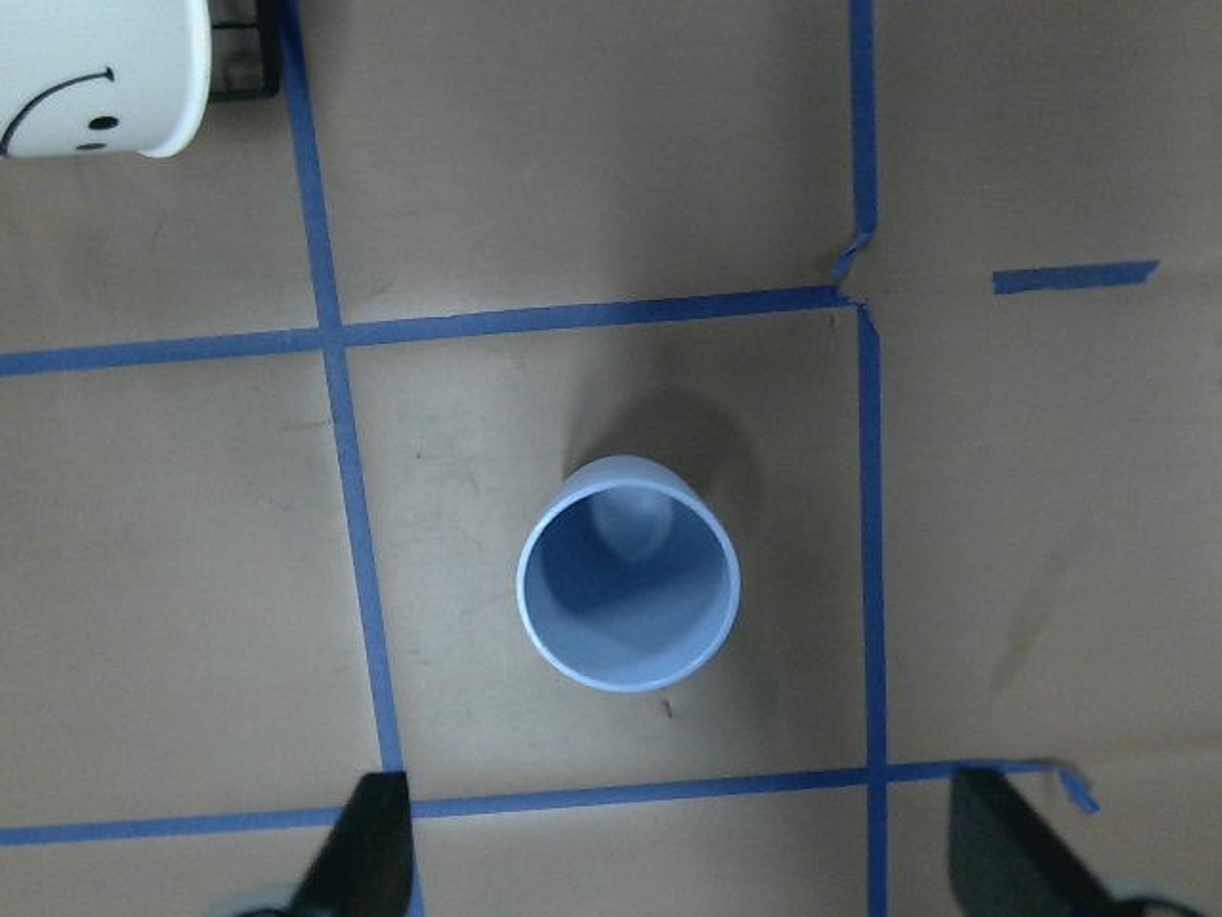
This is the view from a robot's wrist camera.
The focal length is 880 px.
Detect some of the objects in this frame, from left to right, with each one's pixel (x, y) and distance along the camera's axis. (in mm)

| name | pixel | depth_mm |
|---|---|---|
| white cup | [79, 77] | 266 |
| blue plastic cup | [629, 581] | 402 |

